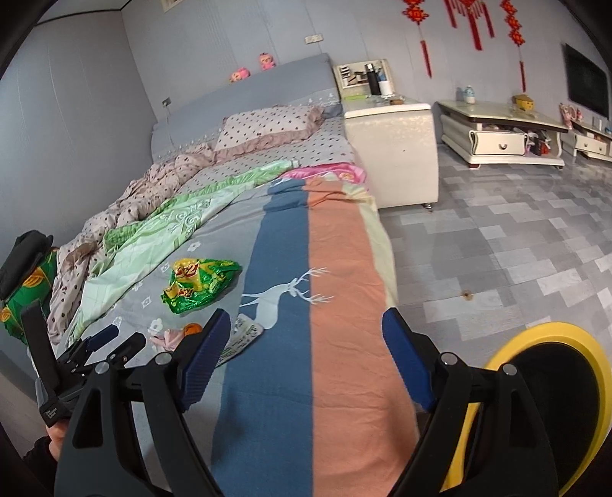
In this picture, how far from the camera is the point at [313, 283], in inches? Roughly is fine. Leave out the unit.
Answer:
15
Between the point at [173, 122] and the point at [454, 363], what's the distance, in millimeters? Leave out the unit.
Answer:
2689
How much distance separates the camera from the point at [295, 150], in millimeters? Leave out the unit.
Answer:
1225
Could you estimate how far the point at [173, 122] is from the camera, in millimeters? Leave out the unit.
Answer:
1888
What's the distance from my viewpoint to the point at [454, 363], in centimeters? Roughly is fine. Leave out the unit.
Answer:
7
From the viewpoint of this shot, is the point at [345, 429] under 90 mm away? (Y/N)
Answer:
N
